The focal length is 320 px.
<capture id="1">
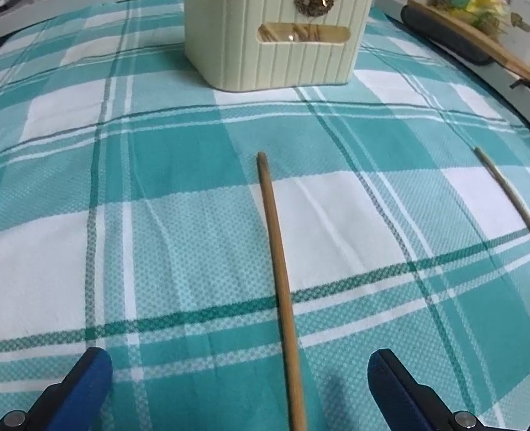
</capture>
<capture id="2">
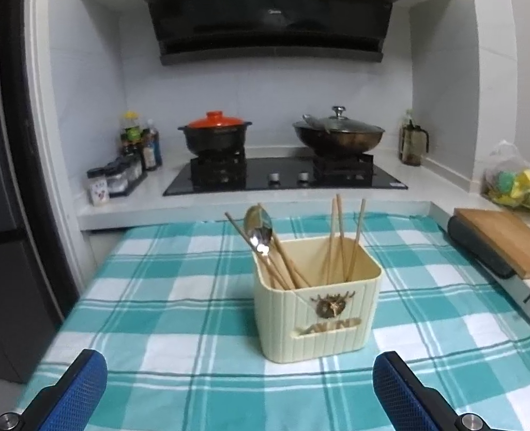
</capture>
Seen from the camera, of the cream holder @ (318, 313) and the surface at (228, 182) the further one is the surface at (228, 182).
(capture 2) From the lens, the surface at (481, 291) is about 530 millimeters away.
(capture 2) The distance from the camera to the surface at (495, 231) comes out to 603 millimeters.
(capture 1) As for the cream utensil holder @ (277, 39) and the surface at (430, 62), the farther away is the surface at (430, 62).
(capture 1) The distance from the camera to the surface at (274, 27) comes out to 233 millimeters.
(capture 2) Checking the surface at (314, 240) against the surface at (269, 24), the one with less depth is the surface at (314, 240).
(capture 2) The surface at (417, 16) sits 1067 millimeters from the camera.
